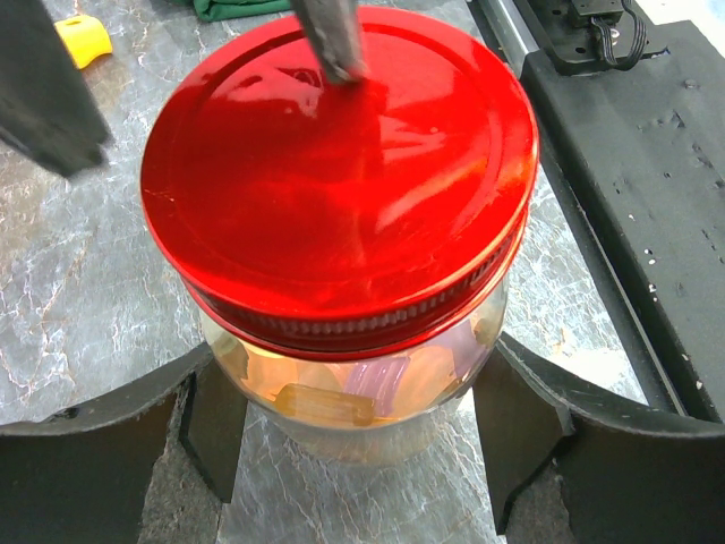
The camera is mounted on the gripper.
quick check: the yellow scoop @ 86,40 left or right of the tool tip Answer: left
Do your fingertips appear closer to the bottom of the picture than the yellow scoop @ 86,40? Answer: Yes.
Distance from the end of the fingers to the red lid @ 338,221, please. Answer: Around 91 mm, I'd say.
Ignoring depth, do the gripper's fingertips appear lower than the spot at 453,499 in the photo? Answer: No.
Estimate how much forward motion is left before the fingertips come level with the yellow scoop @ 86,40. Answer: Something like 209 mm.
